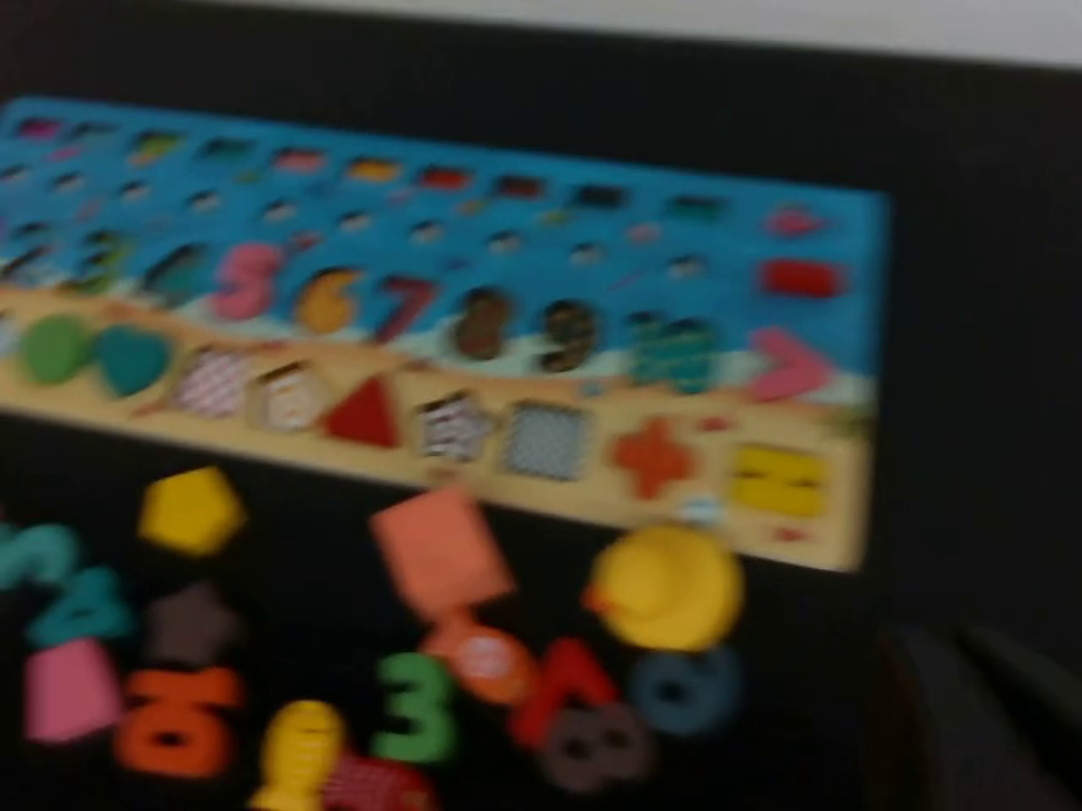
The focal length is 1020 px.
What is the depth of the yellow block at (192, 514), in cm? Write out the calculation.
Real span ≈ 4.1 cm
Endpoints: (140, 529), (239, 501)
Span in pixels = sqrt((239 - 140)^2 + (529 - 501)^2) = 103 px
Distance from the camera = focal length * real span / span in pixels = 1020 * 4.1 / 103 = 40.6 cm
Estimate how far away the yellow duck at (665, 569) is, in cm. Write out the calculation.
Real span ≈ 4.2 cm
Endpoints: (660, 649), (668, 526)
Span in pixels = sqrt((668 - 660)^2 + (649 - 526)^2) = 123 px
Distance from the camera = focal length * real span / span in pixels = 1020 * 4.2 / 123 = 34.8 cm
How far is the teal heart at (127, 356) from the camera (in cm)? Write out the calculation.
Real span ≈ 2.9 cm
Endpoints: (102, 370), (165, 338)
Span in pixels = sqrt((165 - 102)^2 + (370 - 338)^2) = 71 px
Distance from the camera = focal length * real span / span in pixels = 1020 * 2.9 / 71 = 41.7 cm
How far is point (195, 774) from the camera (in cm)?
35.5
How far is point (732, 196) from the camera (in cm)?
42.7
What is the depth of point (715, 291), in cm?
40.8
